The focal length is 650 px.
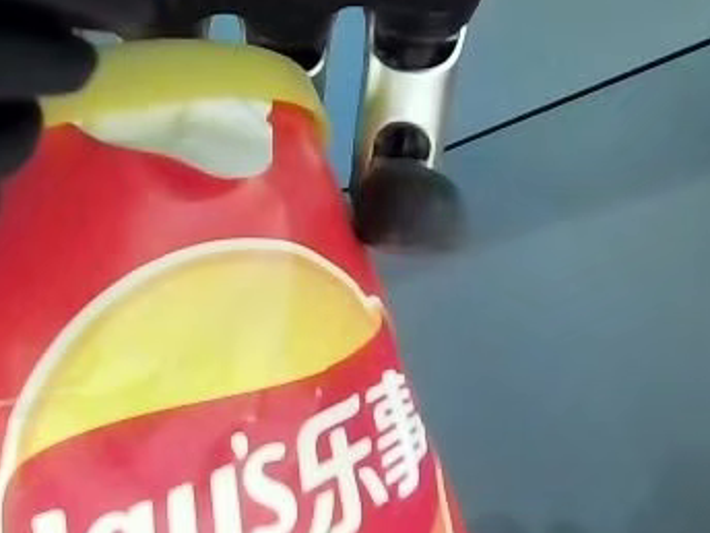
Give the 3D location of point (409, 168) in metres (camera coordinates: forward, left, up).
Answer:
(0.114, -0.009, 0.017)

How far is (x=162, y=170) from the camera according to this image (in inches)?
3.16

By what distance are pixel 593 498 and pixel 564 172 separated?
11.4 cm

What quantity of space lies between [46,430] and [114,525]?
0.013 m

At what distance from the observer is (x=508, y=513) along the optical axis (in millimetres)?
258

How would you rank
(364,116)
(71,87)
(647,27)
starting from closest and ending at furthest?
1. (71,87)
2. (364,116)
3. (647,27)

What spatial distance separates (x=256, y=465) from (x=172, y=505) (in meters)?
0.011

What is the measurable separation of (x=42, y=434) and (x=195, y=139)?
40 millimetres

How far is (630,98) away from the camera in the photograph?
0.232 metres

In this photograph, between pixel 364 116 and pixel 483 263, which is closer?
pixel 364 116

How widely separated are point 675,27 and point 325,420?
0.667 ft

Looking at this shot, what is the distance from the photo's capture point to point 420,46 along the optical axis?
0.111m

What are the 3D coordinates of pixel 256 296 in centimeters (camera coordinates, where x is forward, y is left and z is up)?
(8.2, 1.3, -0.4)

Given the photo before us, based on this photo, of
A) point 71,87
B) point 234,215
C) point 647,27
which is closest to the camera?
point 71,87

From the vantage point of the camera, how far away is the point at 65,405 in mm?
72

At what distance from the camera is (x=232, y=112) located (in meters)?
0.086

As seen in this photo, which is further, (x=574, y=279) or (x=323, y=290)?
(x=574, y=279)

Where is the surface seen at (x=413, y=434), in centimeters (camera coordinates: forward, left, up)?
(9.3, -0.7, -2.3)

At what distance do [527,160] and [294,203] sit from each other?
17.2 cm

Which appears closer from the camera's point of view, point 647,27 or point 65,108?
point 65,108

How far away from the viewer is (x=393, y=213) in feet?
0.358

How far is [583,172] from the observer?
23.9 cm

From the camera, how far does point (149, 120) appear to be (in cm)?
8.1
